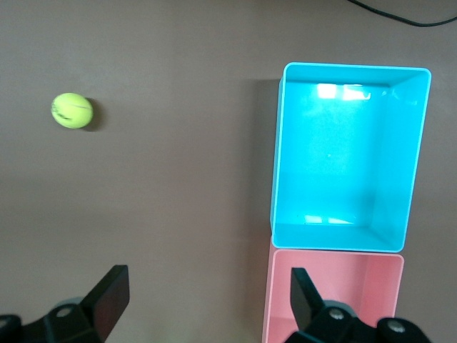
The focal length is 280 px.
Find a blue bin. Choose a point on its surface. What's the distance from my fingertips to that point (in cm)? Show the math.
Where the fingertips would meet: at (212, 273), depth ≈ 16.4 cm
Blue bin: at (350, 126), depth ≈ 55.8 cm
Forward = object depth - fingertip depth = 55.8 - 16.4 = 39.4 cm
Right of the fingertips ≈ 25.4 cm
Down from the fingertips ≈ -15.3 cm
Straight-line distance = √(forward² + right² + down²) = √(39.4² + 25.4² + (-15.3)²) = 49.3 cm
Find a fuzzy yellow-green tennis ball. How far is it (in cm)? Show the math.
Pixel: (70, 108)
Edge pixels: (72, 93), (72, 128)
Size in pixels = 128 - 93 = 35 px
Physical size ≈ 6.5 cm
Distance from the camera = focal length · physical size / size in pixels = 280 · 6.5 / 35 = 52.0 cm
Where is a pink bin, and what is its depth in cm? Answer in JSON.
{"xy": [362, 280], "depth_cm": 61.1}
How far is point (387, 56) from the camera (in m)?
0.534
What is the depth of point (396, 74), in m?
0.466
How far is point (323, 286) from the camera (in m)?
0.614
